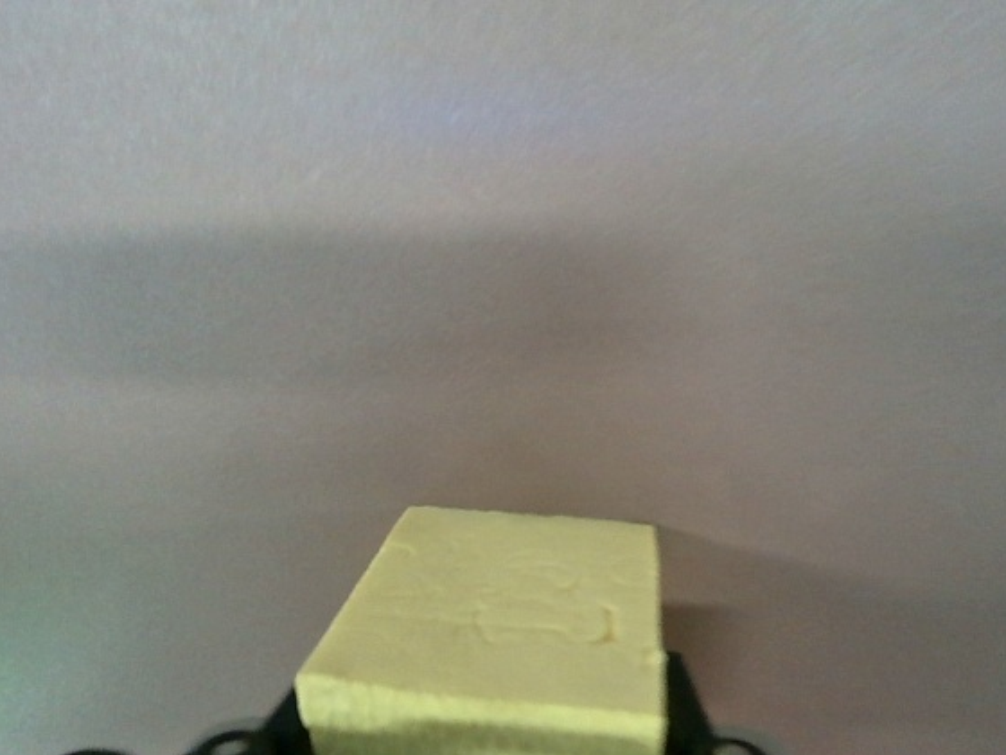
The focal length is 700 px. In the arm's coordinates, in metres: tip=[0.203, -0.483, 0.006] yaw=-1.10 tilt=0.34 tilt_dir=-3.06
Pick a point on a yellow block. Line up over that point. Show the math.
Yellow block: at (480, 691)
Going straight down, the gripper lands at: (512, 657)
Offset right in the image ~ 0.007 m, ignoring height (the point only appears left of the landing spot because of the viewpoint)
Offset up in the image ~ 0.044 m, ignoring height (the point only appears below the landing spot because of the viewpoint)
Image right, in the arm's axes = (cos(yaw), sin(yaw)) = (cos(-1.10), sin(-1.10)) = (0.454, -0.891)
Image up, in the arm's axes = (-sin(yaw), cos(yaw)) = (0.891, 0.454)
Move = offset right * image right + offset up * image up = 0.007 * (0.454, -0.891) + 0.044 * (0.891, 0.454) = (0.042, 0.014) m
Target = tip + move = (0.203, -0.483) + (0.042, 0.014) = (0.245, -0.469) m
Length of the move = sqrt(0.042**2 + 0.014**2) = 0.044 m
Lined up already (within 0.02 m)? 0.044 >= 0.02, so no
